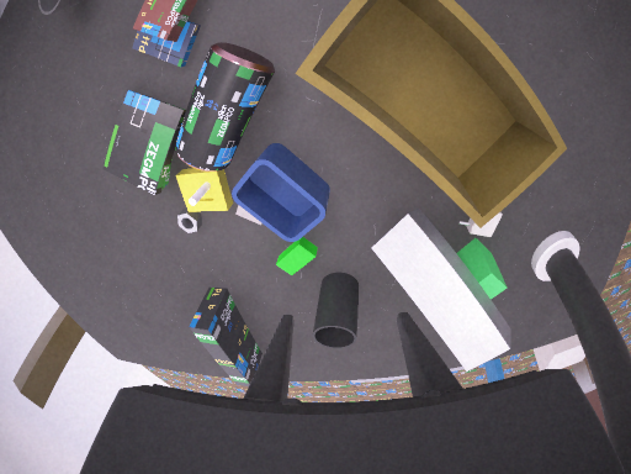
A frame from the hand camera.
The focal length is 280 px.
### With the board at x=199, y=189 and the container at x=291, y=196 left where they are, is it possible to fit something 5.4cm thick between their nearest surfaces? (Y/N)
N

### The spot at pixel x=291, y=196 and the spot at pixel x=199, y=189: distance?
approximately 11.2cm

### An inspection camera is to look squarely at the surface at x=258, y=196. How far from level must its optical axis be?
approximately 1 deg

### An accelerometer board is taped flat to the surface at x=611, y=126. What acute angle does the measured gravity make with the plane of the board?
approximately 90 deg

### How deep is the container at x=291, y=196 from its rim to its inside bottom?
approximately 4.4cm

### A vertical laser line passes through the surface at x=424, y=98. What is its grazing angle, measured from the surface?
approximately 90 deg

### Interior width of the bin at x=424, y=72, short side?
approximately 9.7cm

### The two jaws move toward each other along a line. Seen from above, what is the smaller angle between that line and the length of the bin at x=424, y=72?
approximately 36 deg

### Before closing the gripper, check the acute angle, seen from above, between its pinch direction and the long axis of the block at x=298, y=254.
approximately 49 deg

